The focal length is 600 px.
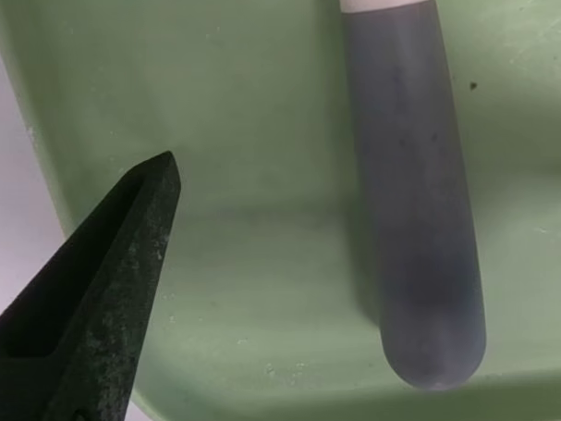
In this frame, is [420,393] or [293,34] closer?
[293,34]

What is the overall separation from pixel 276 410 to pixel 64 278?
90 millimetres

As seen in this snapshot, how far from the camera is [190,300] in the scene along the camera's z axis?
0.151 metres

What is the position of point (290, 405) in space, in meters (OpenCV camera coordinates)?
(0.003, 0.052, 0.163)

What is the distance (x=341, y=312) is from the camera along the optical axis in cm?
14.9

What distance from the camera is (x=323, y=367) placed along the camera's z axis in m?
0.157

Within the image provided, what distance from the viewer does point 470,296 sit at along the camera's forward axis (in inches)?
4.87

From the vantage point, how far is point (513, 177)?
0.129 meters

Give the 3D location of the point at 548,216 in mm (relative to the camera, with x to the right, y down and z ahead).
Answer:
(62, 2, 132)

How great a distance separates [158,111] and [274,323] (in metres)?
0.059

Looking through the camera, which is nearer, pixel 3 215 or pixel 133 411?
pixel 3 215

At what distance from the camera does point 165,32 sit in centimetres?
12.3

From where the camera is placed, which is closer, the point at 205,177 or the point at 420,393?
the point at 205,177

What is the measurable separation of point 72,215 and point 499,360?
0.110 metres

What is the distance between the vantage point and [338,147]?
0.130m

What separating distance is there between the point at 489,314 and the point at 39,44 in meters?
0.118

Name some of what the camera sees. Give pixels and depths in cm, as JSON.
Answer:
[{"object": "peeler", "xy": [414, 226], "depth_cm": 11.7}]

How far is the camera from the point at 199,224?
0.142 m
